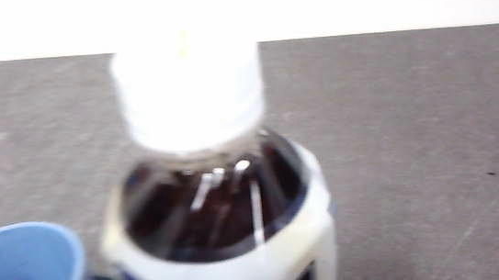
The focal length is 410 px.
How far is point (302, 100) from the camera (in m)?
0.45
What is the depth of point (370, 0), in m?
0.51
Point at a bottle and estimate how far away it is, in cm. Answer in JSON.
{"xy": [220, 236], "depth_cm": 9.1}
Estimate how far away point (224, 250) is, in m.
0.09
